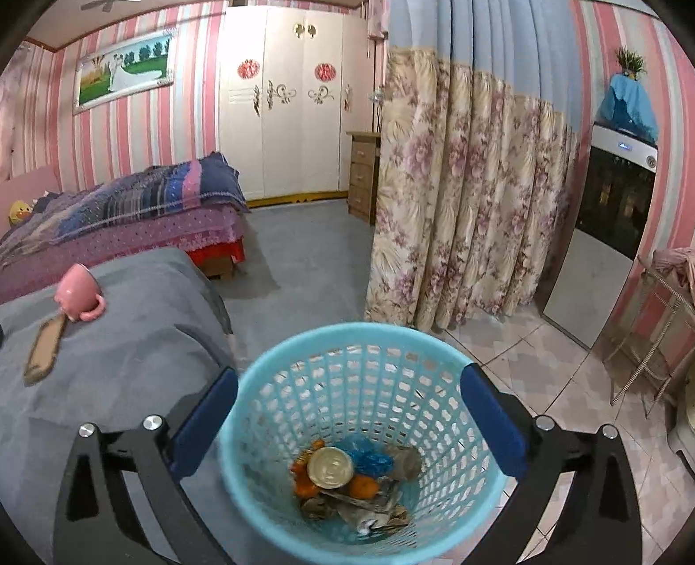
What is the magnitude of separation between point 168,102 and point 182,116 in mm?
267

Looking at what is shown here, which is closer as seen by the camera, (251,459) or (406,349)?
(251,459)

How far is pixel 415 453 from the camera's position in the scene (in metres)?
0.32

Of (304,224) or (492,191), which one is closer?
(492,191)

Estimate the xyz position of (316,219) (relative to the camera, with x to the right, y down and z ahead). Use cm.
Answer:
(-25.5, -51.3, 218.5)

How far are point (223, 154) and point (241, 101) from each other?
52.7 centimetres

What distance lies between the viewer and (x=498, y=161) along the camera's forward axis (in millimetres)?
703

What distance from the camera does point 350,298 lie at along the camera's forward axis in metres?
1.25

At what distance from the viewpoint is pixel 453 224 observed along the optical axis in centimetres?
76.0

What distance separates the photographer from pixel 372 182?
1.95 m

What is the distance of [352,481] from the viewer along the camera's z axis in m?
0.29

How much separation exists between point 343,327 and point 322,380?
0.237 ft

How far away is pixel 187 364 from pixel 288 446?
0.16m

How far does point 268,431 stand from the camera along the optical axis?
0.822 feet

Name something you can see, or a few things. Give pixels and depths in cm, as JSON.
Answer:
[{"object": "blue basket", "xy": [303, 350], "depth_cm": 28.2}, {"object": "trash", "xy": [347, 477], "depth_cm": 28.5}]

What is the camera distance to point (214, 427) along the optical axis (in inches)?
3.14

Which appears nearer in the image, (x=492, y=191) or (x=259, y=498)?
(x=259, y=498)

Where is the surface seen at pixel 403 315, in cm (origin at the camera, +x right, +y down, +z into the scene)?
(17.8, 10.6, 86.1)
